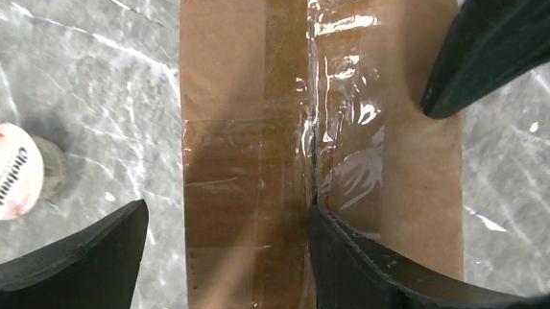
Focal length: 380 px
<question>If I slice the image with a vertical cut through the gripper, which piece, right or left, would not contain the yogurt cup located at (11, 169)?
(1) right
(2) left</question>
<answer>1</answer>
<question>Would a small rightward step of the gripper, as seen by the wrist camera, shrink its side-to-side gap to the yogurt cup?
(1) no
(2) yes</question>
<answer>1</answer>
